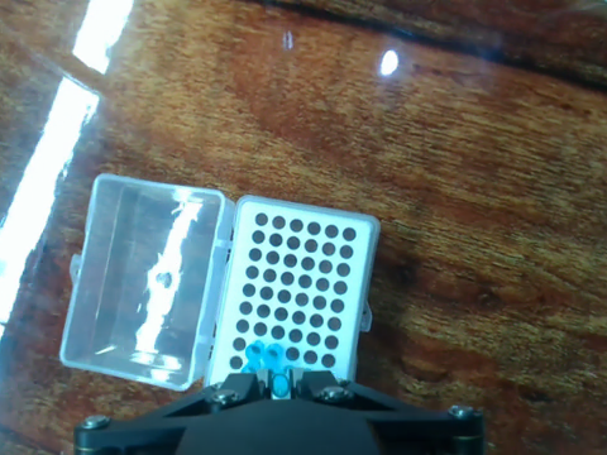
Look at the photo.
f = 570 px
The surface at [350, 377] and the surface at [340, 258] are 6.9 centimeters apart.
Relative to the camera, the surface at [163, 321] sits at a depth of 38.8 centimeters.
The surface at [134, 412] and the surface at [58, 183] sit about 16.6 centimeters from each other.
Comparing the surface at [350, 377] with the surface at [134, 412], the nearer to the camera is the surface at [350, 377].
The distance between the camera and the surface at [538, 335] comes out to 38.5 centimeters.
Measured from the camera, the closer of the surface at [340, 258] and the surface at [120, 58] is the surface at [340, 258].
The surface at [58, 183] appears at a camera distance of 39.6 centimeters.
